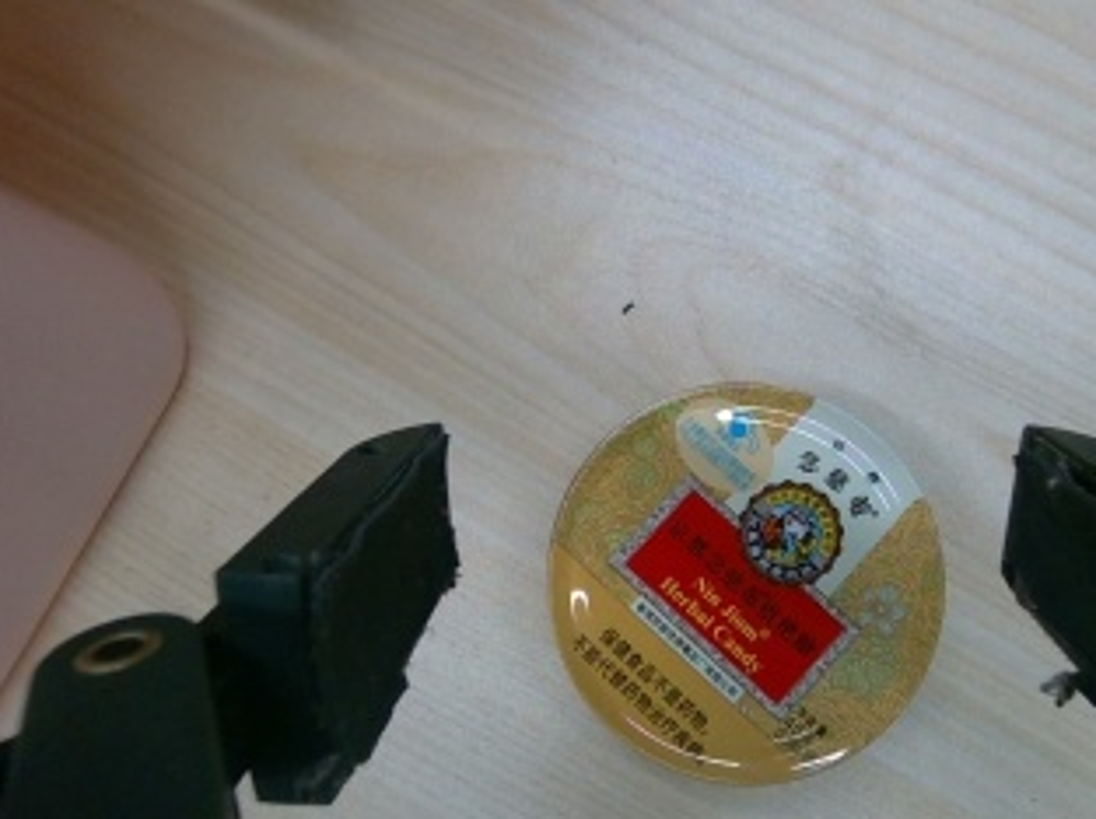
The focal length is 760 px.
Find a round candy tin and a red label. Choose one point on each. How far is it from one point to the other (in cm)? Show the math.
Round candy tin: pixel (747, 568), depth ≈ 13.3 cm
Red label: pixel (761, 621), depth ≈ 13.2 cm
Difference across the image ≈ 0.9 cm
Depth difference = 13.3 − 13.2 = 0.1 cm
Distance = √(difference across the image² + depth difference²) = √(0.9² + 0.1²) = 0.9 cm
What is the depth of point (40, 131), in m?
0.16
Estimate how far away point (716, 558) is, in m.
0.13
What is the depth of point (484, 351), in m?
0.16
